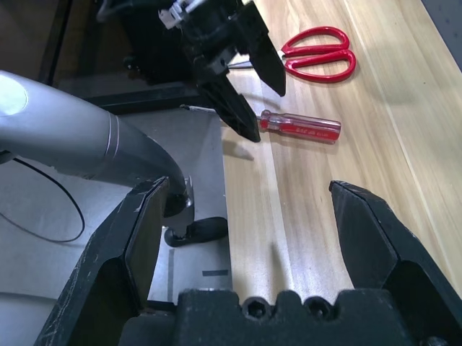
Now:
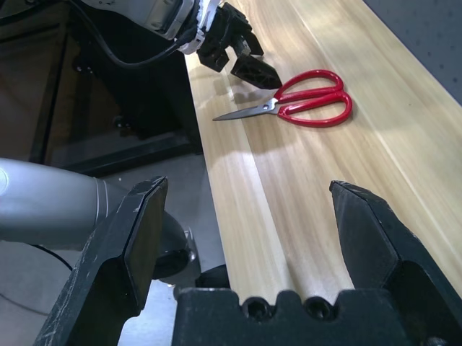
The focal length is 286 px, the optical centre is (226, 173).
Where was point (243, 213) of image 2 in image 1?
[247, 162]
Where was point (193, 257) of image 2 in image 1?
[189, 204]
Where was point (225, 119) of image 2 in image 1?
[242, 71]
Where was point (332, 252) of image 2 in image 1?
[322, 208]
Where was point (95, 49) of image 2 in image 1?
out of view
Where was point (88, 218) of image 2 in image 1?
[99, 149]
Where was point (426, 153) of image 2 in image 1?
[428, 133]
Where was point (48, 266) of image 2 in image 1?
[48, 195]
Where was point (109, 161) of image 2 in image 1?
[115, 101]
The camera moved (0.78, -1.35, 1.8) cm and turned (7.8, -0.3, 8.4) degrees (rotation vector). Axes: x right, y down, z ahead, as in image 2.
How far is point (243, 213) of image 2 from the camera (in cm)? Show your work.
Same point in image 1: (247, 162)
Lens distortion: small
Without the rotation = (247, 162) rotated by (-7.8, 0.3, -8.4) degrees = (250, 198)
Parallax in y = 198 - 213 = -15 px
Pixels from centre = 198 - 173 = 25 px
Depth = (focal length · move down - pixels from centre · move ahead) / parallax = (286 · (-1.35) - 25 · 1.8) / (-15) = (-386.1 - 45) / (-15) = -431.1 / (-15) = 28.7 cm
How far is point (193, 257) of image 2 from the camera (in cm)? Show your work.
Same point in image 1: (189, 204)
Lens distortion: small
Without the rotation = (189, 204) rotated by (-7.8, 0.3, -8.4) degrees = (198, 249)
Parallax in y = 249 - 257 = -8 px, too small to triangulate
Depth by eye ≈ 55.8 cm
